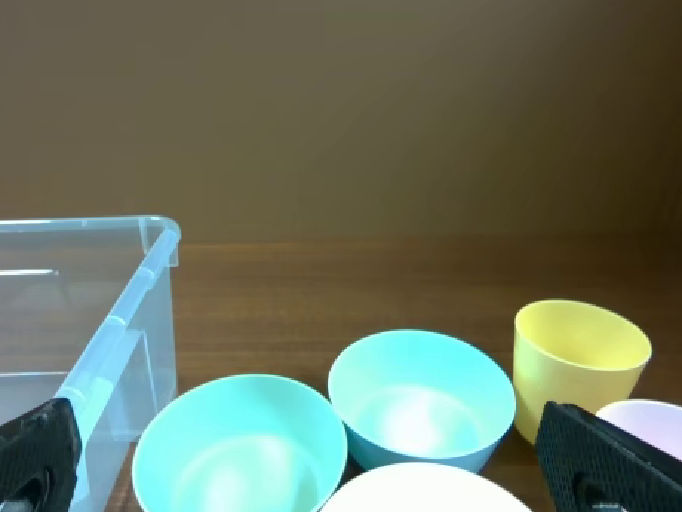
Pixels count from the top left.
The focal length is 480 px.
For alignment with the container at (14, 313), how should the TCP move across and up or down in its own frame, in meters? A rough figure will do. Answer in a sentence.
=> To center the container at (14, 313) on the tool axis, the gripper moves 0.24 meters left and 0.13 meters down.
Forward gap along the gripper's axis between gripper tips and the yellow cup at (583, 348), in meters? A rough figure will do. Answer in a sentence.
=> The approach-axis offset between the TCP and the yellow cup at (583, 348) is 0.21 meters.
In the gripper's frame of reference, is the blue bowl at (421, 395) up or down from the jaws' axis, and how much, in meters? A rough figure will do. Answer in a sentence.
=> The gripper's vertical error to the blue bowl at (421, 395), expressed in its own frame, is 0.18 meters down.
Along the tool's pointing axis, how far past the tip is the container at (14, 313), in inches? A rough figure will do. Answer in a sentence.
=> The remaining forward travel before the fingers are even with the container at (14, 313) is 9 inches.
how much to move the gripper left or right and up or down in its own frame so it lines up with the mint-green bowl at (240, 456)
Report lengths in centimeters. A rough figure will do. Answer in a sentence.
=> To line the gripper up with the mint-green bowl at (240, 456) in its own frame, it should move 5 centimeters left and 19 centimeters down.
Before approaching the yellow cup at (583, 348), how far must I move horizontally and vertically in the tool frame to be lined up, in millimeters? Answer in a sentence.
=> The in-plane displacement from the gripper axis to the yellow cup at (583, 348) amounts to 184 millimeters right and 134 millimeters down.
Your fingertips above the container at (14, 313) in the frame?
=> No.
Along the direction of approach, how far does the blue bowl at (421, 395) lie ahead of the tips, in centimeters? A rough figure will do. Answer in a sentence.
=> Depth-wise, along the approach, the blue bowl at (421, 395) lies in front of the fingers by 22 centimeters.
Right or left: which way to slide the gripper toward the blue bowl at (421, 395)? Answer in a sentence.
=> With respect to the fingers, the blue bowl at (421, 395) is located on the right.
